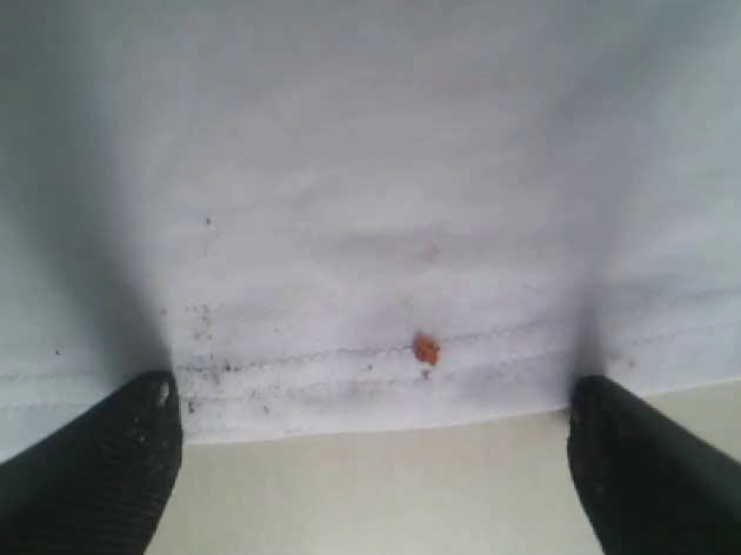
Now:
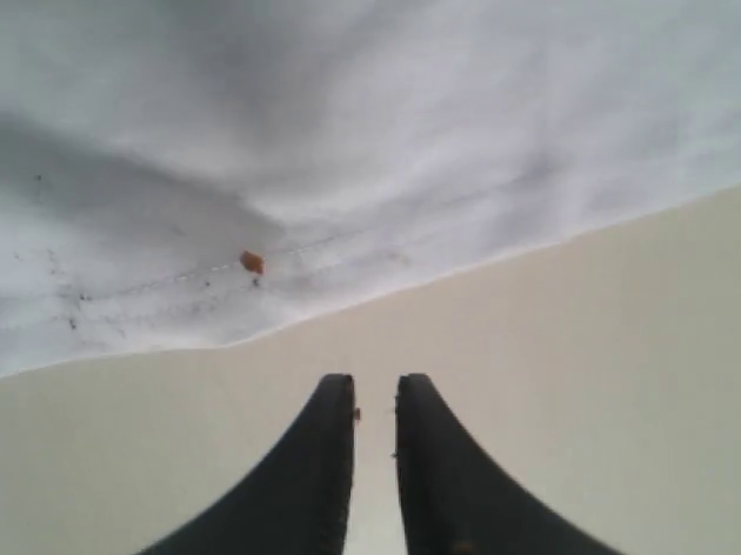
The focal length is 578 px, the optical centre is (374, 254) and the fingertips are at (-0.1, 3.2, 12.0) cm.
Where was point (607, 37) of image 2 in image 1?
out of view
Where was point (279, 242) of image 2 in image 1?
[461, 327]
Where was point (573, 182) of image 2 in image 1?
out of view
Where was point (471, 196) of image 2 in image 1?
[726, 289]
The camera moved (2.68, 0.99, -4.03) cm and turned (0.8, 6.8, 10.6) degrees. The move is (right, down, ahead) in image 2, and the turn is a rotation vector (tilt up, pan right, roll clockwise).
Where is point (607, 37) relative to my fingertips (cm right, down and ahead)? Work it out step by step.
Same point in image 1: out of view, so can't triangulate
Estimated depth ≈ 16.4 cm
Right of the camera = (x - centre x) · depth / focal length = (607 - 374) · 16.4 / 578 = 6.6 cm
Down from the camera = (y - centre y) · depth / focal length = (37 - 254) · 16.4 / 578 = -6.2 cm
Offset = (right, down, depth) - fingertips = (6.6, -6.2, 16.4) - (-0.1, 3.2, 12.0) = (6.7, -9.4, 4.4) cm
Would the fingertips close on that exact spot? no
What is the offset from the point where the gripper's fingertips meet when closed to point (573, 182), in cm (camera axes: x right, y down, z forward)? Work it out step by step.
Same point in image 1: out of view, so can't triangulate
Estimated depth ≈ 17.6 cm
Right of the camera = (x - centre x) · depth / focal length = (573 - 374) · 17.6 / 578 = 6.1 cm
Down from the camera = (y - centre y) · depth / focal length = (182 - 254) · 17.6 / 578 = -2.2 cm
Offset = (right, down, depth) - fingertips = (6.1, -2.2, 17.6) - (-0.1, 3.2, 12.0) = (6.2, -5.4, 5.6) cm
Would the fingertips close on that exact spot? no
